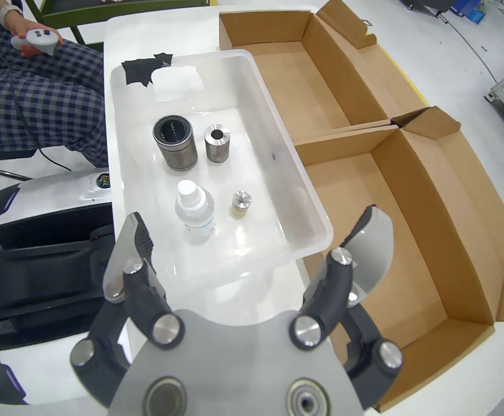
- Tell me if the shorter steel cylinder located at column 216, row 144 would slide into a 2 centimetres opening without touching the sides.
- no
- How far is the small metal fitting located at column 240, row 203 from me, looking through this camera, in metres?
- Looks like 0.252 metres.
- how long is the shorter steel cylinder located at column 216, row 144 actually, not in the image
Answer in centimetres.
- Looks like 6.1 centimetres.
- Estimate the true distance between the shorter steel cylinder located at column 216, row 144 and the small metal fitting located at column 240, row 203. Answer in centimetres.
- Estimated: 9.5 centimetres.
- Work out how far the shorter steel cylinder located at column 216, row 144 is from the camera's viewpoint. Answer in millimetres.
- It's about 274 millimetres away.
